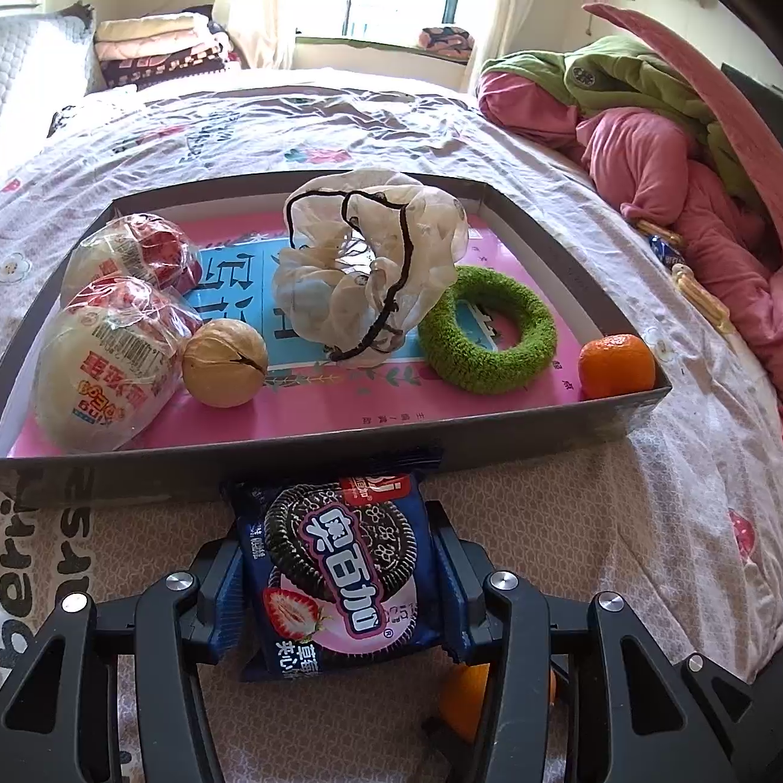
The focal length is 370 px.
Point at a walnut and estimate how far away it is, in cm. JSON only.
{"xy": [226, 362], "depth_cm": 12.1}
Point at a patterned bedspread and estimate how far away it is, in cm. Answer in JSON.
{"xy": [562, 524], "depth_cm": 12.5}
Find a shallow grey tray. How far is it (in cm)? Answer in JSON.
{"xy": [291, 449], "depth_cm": 10.1}
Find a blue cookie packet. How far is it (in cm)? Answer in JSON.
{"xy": [343, 571], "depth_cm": 9.0}
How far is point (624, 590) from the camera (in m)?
0.110
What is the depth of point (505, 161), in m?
0.401
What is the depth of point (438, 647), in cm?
10.0
